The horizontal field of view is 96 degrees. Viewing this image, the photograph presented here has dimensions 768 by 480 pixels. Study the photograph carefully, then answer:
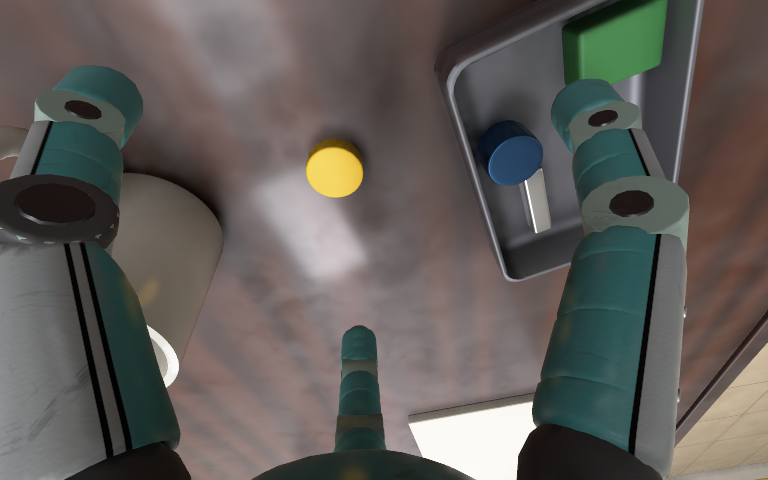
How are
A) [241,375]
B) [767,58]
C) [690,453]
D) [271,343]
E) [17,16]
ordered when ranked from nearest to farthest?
[17,16] < [767,58] < [271,343] < [241,375] < [690,453]

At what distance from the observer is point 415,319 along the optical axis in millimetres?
267

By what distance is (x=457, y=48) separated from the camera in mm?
134

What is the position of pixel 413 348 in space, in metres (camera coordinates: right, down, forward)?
(0.025, 0.091, 0.292)

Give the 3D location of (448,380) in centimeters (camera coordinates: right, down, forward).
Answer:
(6.1, 13.4, 33.2)

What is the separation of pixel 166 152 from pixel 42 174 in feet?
0.38

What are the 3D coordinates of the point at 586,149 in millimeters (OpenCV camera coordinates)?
(51, -23, 87)

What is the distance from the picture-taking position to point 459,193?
196 millimetres

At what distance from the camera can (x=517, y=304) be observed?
26.5cm

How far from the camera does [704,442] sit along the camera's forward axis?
9.693 feet

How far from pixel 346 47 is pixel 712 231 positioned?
0.26m

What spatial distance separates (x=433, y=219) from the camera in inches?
8.13

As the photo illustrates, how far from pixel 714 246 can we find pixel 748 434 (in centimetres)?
420.3

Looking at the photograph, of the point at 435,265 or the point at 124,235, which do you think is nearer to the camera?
the point at 124,235

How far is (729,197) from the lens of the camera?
0.702 ft

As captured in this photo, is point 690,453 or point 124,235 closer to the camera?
point 124,235

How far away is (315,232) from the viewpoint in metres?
0.21

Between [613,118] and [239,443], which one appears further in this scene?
[239,443]

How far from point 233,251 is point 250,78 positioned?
103mm

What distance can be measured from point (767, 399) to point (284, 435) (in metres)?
3.61

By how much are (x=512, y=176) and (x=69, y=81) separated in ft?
0.53

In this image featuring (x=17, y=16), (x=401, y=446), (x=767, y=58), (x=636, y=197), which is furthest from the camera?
(x=401, y=446)

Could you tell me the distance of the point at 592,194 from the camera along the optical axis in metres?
0.07
